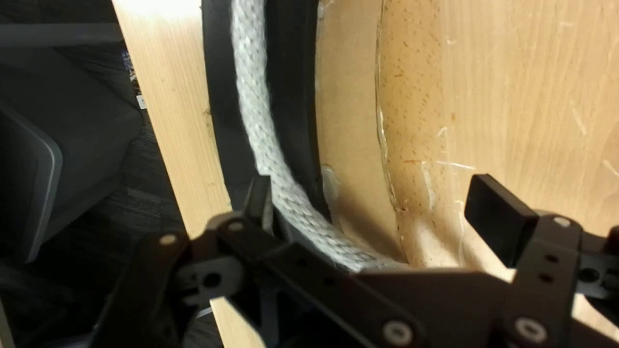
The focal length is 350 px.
distance from camera to the table located at (512,96) = 24.2 centimeters.
viewer distance to the spot at (476,303) = 8.5 centimeters.
Distance (the table located at (512,96), the spot at (149,158)) = 143.6 centimeters.
